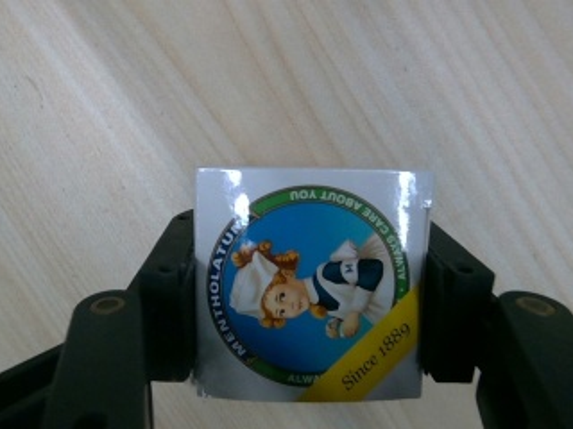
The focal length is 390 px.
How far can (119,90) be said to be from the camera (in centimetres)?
13.1

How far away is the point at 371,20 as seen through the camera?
0.442 feet

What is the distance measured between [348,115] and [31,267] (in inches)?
4.89

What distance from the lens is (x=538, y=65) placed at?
13.9cm

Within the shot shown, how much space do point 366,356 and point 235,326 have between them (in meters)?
0.03

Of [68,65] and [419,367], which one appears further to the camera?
[68,65]

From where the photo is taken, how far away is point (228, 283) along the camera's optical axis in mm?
78

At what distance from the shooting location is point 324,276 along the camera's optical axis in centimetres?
7.8

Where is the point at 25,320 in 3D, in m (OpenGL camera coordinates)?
(-0.094, -0.038, -0.134)

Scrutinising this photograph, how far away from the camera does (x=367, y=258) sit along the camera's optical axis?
78 millimetres

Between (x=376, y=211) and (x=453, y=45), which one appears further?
(x=453, y=45)

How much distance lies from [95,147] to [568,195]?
167mm

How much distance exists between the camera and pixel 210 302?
7.8cm

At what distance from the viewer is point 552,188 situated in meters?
0.14

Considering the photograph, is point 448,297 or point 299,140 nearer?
point 448,297

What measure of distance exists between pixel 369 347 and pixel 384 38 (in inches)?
4.15

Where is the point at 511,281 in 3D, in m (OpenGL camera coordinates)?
(0.080, -0.024, -0.143)
